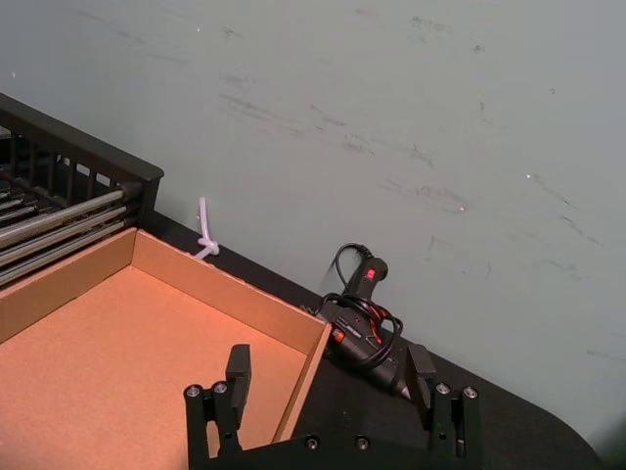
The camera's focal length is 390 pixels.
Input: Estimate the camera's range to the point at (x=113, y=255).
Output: It's about 329 mm away.
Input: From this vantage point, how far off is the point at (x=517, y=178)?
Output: Approximately 341 mm.
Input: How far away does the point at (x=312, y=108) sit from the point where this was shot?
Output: Roughly 371 mm from the viewpoint.
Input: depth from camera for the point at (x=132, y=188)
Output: Roughly 325 mm from the viewpoint.
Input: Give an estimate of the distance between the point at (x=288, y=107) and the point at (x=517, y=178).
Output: I'd say 224 mm.
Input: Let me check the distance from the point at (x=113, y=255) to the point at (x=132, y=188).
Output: Approximately 59 mm.
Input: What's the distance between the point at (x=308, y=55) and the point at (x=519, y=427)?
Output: approx 401 mm
